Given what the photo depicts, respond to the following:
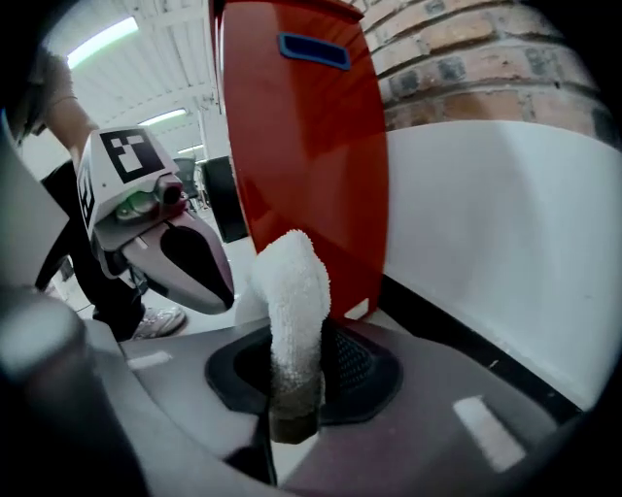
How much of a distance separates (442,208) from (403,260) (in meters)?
0.102

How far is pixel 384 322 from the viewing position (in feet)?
0.841

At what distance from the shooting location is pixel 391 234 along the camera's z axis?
0.228m

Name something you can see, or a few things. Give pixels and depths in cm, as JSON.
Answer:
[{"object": "fire extinguisher box", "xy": [302, 147], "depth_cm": 11.5}]

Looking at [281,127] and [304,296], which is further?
[281,127]

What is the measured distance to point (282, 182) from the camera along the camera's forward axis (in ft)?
0.382

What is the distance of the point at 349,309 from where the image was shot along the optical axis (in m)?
0.226

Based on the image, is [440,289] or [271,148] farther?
[440,289]

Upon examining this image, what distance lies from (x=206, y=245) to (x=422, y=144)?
28.9 centimetres

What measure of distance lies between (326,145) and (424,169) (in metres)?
0.139

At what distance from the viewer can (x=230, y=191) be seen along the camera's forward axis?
0.745m

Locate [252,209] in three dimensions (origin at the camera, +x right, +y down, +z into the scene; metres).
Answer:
(-0.046, -0.028, 0.113)

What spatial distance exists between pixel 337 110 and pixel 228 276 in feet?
0.662

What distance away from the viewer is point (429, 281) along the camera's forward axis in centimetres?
18.1

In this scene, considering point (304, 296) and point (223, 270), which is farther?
point (223, 270)

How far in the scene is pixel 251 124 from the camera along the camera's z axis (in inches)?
3.58

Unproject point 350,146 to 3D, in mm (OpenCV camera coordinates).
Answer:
(44, -106, 138)

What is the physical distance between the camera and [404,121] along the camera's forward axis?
0.175 m
